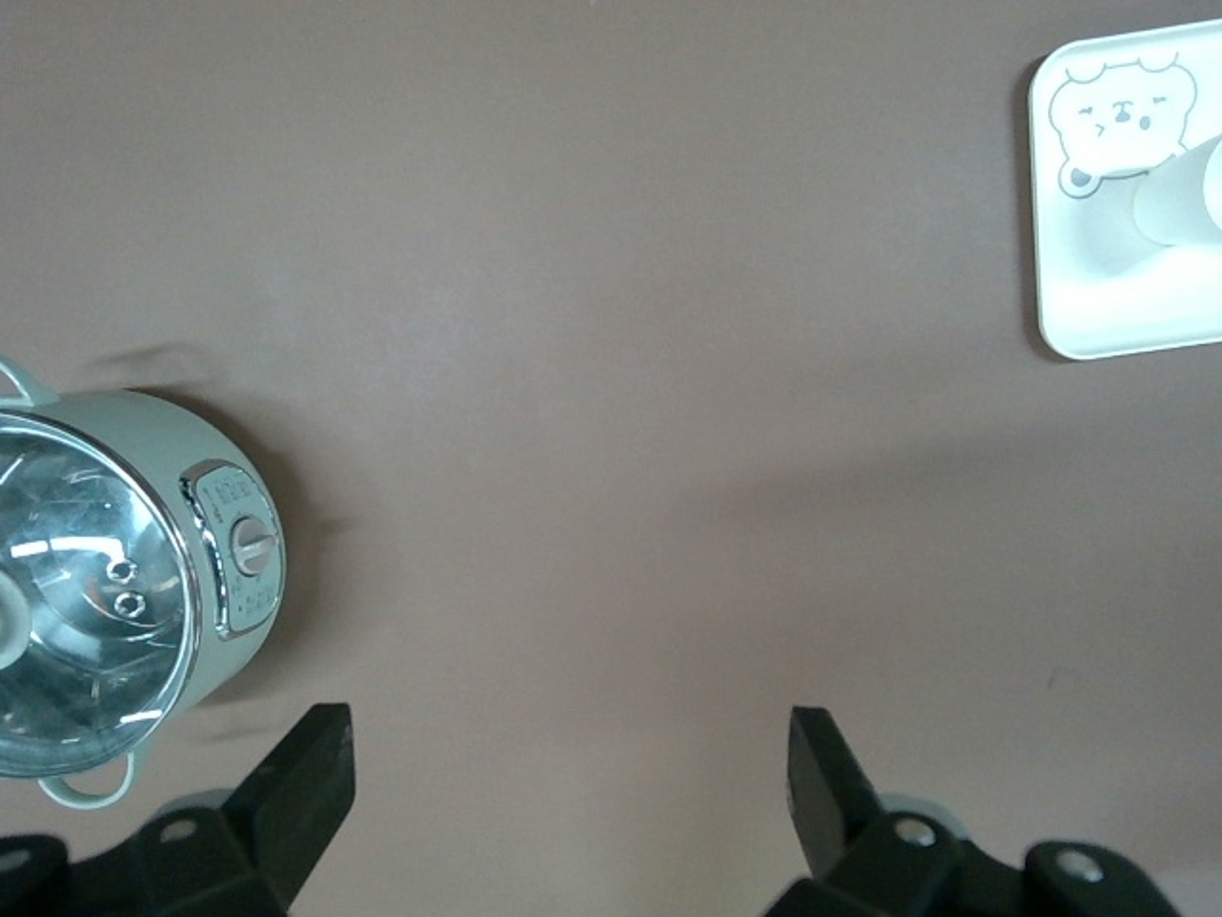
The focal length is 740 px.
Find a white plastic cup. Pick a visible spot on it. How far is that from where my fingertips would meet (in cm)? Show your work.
Where the fingertips would meet: pixel (570, 746), depth ≈ 16.4 cm
White plastic cup: pixel (1177, 205), depth ≈ 48.8 cm
Ahead = object depth - fingertip depth = 48.8 - 16.4 = 32.4 cm
Right of the fingertips ≈ 38.3 cm
Down from the fingertips ≈ -23.6 cm
Distance = √(ahead² + right² + down²) = √(32.4² + 38.3² + (-23.6)²) = 55.4 cm
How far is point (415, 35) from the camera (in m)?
0.528
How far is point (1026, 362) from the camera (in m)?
0.555
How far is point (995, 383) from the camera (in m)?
0.558
